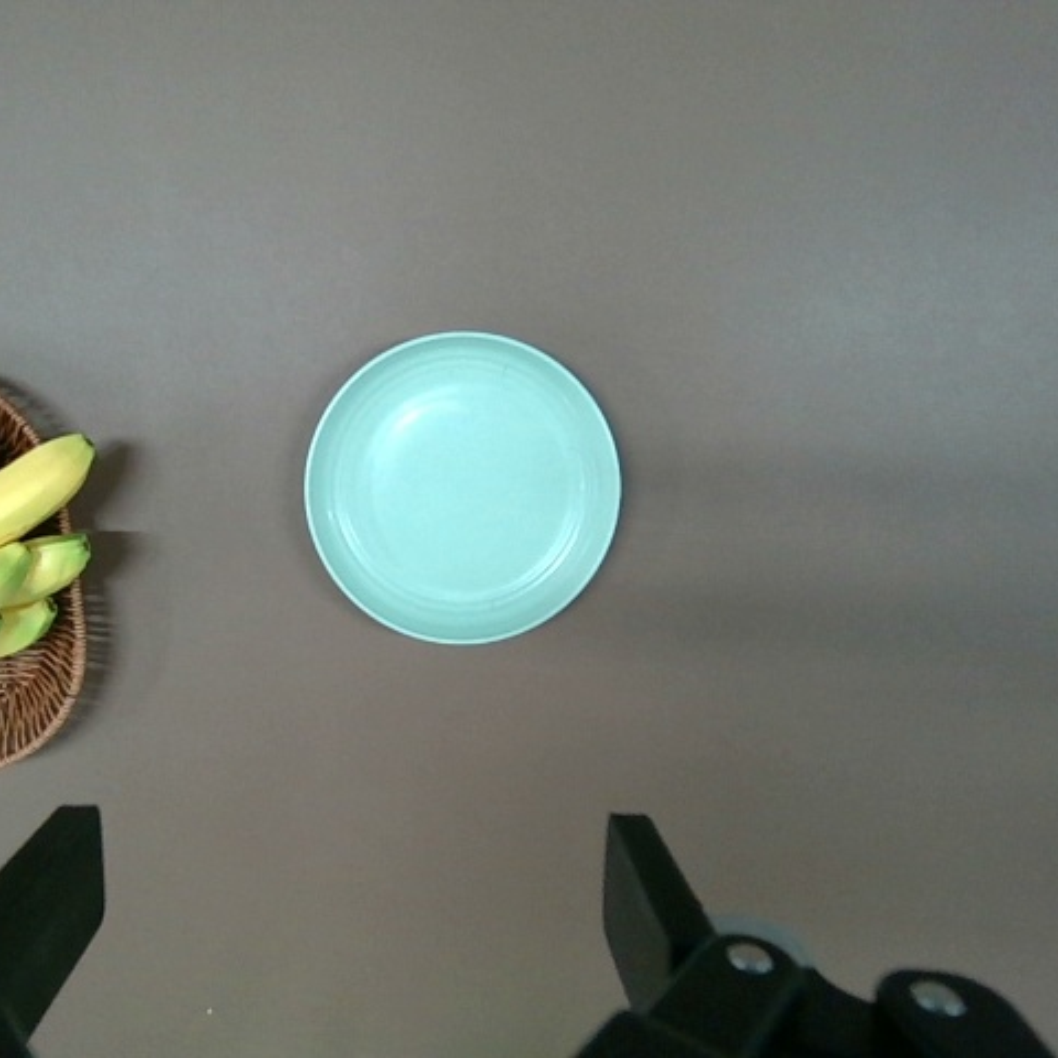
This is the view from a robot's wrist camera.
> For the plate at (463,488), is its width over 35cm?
No
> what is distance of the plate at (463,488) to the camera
It's roughly 55.8cm from the lens.
